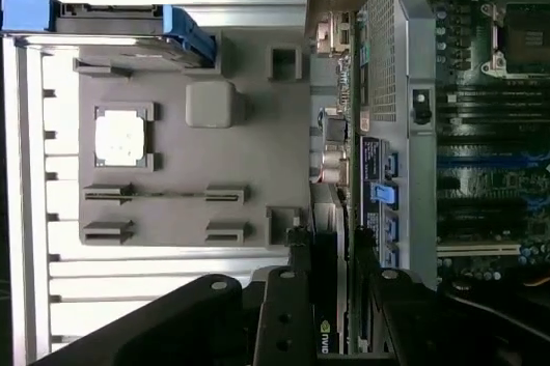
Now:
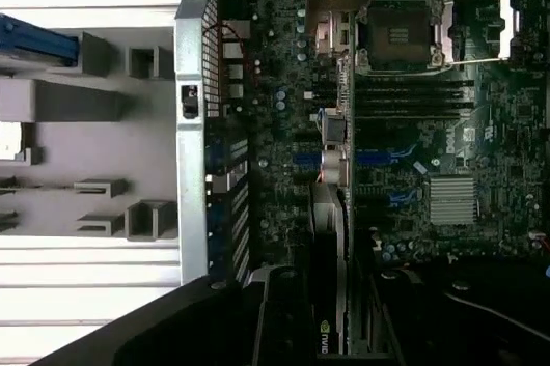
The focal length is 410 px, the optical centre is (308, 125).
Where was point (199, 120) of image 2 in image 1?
[431, 126]
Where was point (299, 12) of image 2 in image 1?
[438, 14]
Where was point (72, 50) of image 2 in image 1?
[211, 50]
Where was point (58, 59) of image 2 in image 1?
[200, 60]
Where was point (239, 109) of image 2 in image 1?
hidden
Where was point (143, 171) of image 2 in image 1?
[268, 177]
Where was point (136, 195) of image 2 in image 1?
[259, 201]
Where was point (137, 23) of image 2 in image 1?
[261, 22]
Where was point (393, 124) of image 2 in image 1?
[527, 128]
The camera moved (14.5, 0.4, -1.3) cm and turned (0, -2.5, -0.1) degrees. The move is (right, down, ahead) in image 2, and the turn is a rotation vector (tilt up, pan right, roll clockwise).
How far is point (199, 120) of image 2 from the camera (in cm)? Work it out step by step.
Match in image 1: (431, 126)
Lens distortion: small
Corrected for the turn = (431, 126) rotated by (0, 2.5, 0.1) degrees = (451, 126)
Parallax in x = 451 - 199 = 252 px
Pixels from centre = 451 - 308 = 143 px
Depth = (focal length × move right - pixels from centre × move ahead) / parallax = (410 × 14.5 - 143 × (-1.3)) / 252 = (5945 - (-185.9)) / 252 = 6130.9 / 252 = 24.3 cm
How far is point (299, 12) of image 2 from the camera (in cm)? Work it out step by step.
Match in image 1: (438, 14)
Lens distortion: small
Corrected for the turn = (438, 14) rotated by (0, 2.5, 0.1) degrees = (458, 13)
Parallax in x = 458 - 299 = 159 px
Pixels from centre = 458 - 308 = 150 px
Depth = (focal length × move right - pixels from centre × move ahead) / parallax = (410 × 14.5 - 150 × (-1.3)) / 159 = (5945 - (-195)) / 159 = 6140 / 159 = 38.6 cm
